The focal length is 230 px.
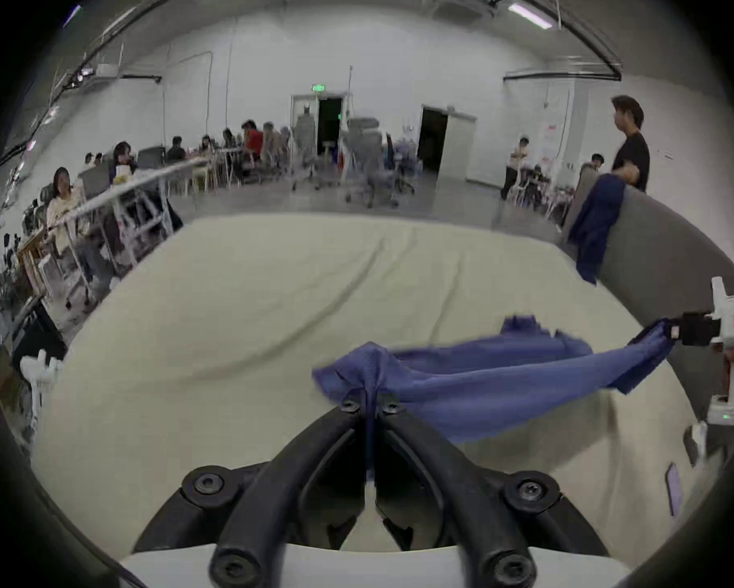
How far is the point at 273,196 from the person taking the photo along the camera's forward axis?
298.5 cm

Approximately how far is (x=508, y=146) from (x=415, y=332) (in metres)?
8.004

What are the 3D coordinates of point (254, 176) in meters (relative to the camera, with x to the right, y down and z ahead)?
(-2.168, -2.224, 3.706)

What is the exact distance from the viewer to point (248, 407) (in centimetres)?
28.6

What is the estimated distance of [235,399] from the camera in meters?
0.292

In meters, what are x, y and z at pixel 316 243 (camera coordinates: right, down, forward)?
(-0.162, -0.161, 0.716)

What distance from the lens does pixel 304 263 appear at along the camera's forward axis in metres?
0.612

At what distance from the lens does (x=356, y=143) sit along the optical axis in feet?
7.118

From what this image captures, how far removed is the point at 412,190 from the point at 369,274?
369.5cm

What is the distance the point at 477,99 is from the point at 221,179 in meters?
6.984

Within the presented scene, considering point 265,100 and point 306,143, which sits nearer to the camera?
point 306,143

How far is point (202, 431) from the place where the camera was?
0.239m

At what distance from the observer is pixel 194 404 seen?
0.877ft

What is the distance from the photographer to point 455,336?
0.438m

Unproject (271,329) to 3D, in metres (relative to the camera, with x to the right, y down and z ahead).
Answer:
(-0.183, 0.068, 0.414)

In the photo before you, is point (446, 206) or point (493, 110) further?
point (493, 110)

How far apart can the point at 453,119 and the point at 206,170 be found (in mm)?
6330

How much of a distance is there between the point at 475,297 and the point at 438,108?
271.28 inches

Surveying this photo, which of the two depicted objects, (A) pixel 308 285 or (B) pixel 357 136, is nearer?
(A) pixel 308 285

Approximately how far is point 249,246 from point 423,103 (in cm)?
673.7

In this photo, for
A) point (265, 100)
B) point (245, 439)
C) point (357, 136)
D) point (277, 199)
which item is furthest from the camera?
point (265, 100)

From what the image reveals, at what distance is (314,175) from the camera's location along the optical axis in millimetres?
3441

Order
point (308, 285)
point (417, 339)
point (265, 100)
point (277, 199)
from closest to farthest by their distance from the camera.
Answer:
point (417, 339)
point (308, 285)
point (277, 199)
point (265, 100)
